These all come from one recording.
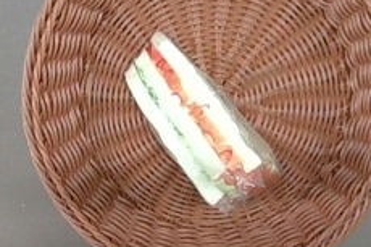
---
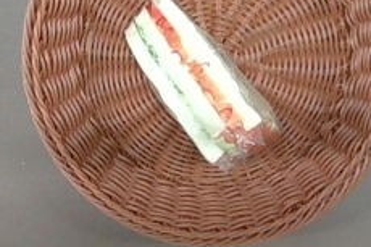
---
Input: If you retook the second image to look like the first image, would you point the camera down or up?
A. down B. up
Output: B
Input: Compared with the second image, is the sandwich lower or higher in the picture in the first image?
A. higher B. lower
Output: B
